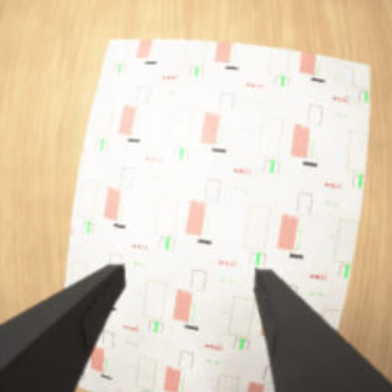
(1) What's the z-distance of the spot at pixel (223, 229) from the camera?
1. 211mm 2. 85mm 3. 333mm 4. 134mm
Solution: 1.
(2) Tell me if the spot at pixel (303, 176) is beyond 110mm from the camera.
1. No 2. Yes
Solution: 2.
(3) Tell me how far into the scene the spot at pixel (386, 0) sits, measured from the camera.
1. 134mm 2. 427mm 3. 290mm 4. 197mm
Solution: 4.
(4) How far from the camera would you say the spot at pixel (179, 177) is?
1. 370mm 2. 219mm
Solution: 2.
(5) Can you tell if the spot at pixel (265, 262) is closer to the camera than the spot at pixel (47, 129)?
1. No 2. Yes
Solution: 2.
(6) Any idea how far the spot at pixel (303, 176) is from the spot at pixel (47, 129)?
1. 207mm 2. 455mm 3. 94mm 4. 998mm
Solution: 1.
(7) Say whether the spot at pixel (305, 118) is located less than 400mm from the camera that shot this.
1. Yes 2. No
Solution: 1.
